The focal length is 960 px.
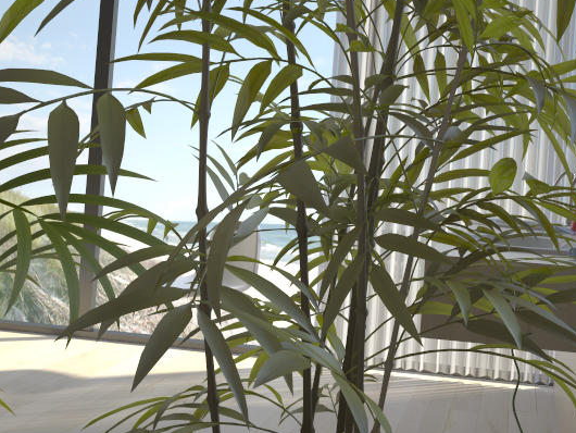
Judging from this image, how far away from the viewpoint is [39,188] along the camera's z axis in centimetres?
1460

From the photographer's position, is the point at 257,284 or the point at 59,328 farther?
the point at 59,328

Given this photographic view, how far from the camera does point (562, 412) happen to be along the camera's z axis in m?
3.52

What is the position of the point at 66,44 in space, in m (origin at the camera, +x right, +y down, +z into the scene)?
(-3.30, -2.59, 14.57)

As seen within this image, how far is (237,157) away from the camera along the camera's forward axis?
49.8 ft

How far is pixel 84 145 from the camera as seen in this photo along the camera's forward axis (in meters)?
1.06

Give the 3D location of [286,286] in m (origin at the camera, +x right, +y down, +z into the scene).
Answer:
(-0.02, 1.09, 15.26)

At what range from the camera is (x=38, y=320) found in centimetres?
1475

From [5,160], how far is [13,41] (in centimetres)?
1398

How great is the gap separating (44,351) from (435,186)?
1.98m

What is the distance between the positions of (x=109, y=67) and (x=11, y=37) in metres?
9.97

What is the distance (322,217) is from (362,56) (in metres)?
3.56

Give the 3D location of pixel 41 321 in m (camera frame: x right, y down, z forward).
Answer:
(-3.64, 1.54, 14.77)

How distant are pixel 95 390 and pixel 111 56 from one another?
6.01 ft

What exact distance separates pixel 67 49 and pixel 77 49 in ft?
0.46

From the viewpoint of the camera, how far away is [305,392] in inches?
38.6

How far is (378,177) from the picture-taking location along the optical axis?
3.18ft

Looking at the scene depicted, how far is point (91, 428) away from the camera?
3.41 m

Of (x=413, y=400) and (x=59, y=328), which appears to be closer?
(x=413, y=400)

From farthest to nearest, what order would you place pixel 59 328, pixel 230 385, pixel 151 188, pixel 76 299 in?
pixel 151 188 → pixel 59 328 → pixel 76 299 → pixel 230 385

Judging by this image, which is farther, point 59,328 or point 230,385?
point 59,328

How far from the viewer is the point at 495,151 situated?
4.41 metres

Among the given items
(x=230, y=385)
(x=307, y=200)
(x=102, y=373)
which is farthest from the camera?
(x=102, y=373)
